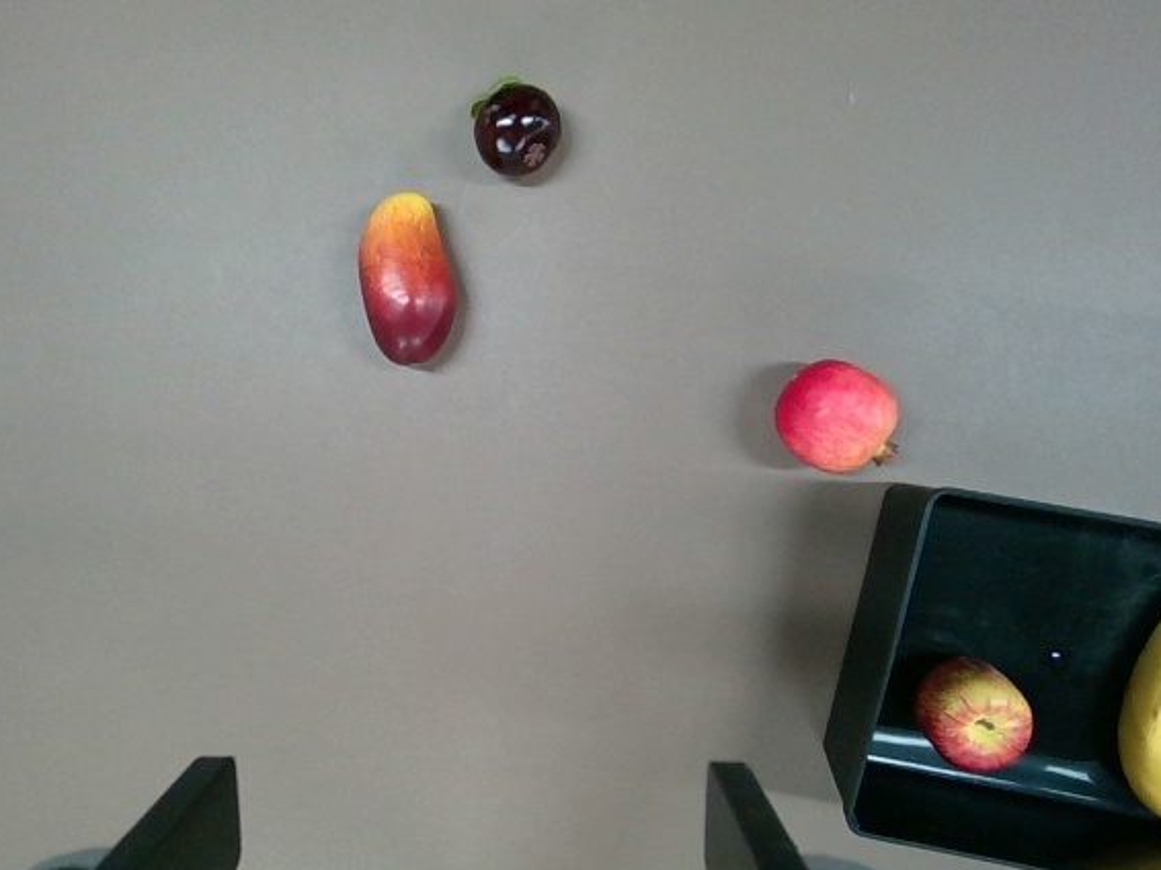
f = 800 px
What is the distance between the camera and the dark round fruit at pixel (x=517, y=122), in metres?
0.537 metres
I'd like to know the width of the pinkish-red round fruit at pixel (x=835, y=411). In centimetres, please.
7.7 centimetres
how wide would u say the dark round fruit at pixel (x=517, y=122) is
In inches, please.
2.3 inches
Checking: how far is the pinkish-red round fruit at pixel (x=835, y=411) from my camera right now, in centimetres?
52.2 centimetres
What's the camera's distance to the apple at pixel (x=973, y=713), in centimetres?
54.4 centimetres
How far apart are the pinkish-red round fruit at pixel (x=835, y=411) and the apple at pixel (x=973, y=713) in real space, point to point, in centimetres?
23.1 centimetres
